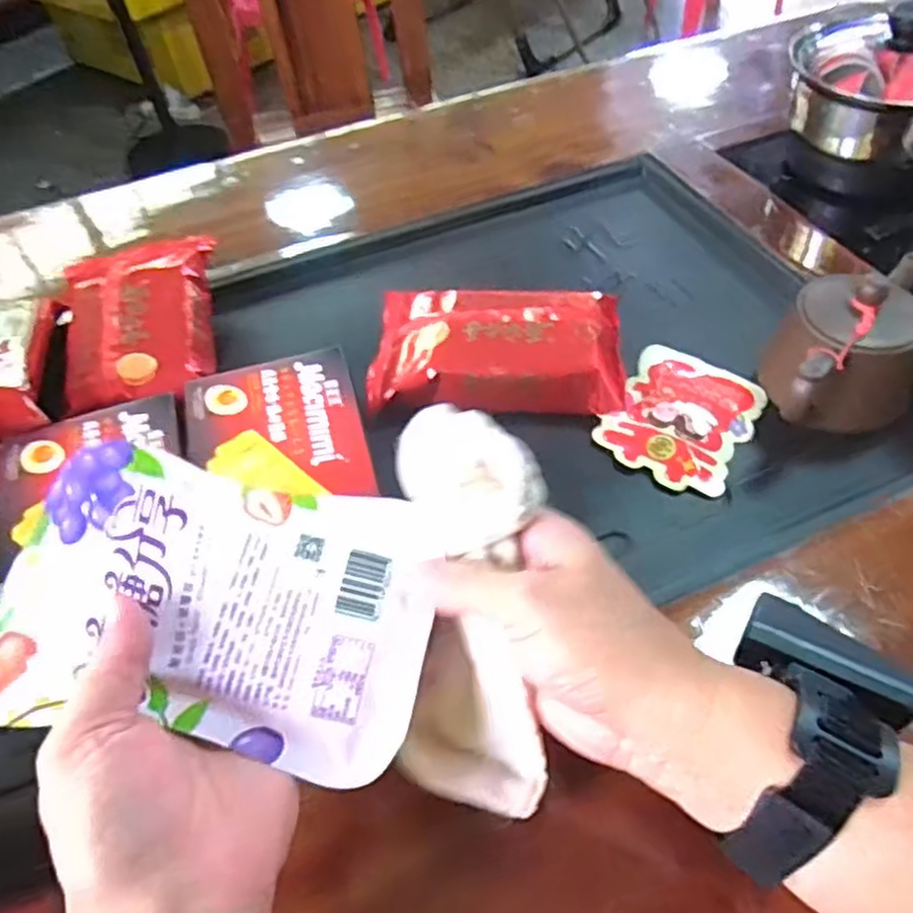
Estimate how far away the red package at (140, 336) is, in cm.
51.0
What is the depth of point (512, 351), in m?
0.47
